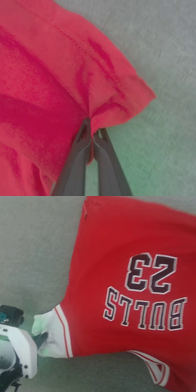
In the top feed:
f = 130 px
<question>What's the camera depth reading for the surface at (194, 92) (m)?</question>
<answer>0.120</answer>
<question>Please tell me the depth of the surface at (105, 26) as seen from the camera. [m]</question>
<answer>0.111</answer>
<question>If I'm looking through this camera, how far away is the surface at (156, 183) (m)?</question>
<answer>0.120</answer>
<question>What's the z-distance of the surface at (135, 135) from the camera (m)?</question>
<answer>0.116</answer>
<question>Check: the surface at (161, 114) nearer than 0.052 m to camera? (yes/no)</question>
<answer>no</answer>
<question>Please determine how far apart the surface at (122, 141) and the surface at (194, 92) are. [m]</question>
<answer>0.074</answer>
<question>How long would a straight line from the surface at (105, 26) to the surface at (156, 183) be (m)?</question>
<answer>0.140</answer>
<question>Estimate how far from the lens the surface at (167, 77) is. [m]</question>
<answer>0.117</answer>
